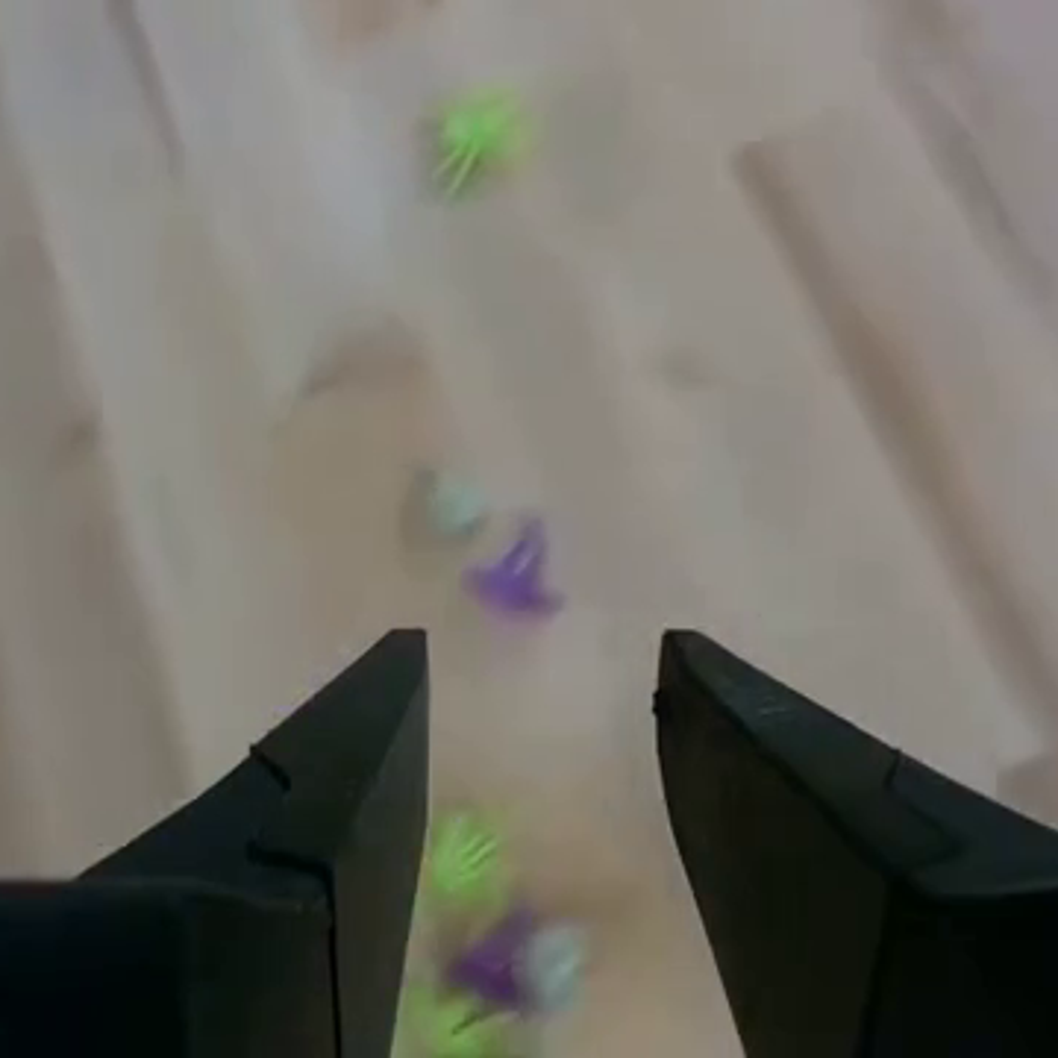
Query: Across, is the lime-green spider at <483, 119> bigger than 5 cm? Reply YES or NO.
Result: NO
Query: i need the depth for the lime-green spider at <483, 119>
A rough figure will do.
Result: 25 cm
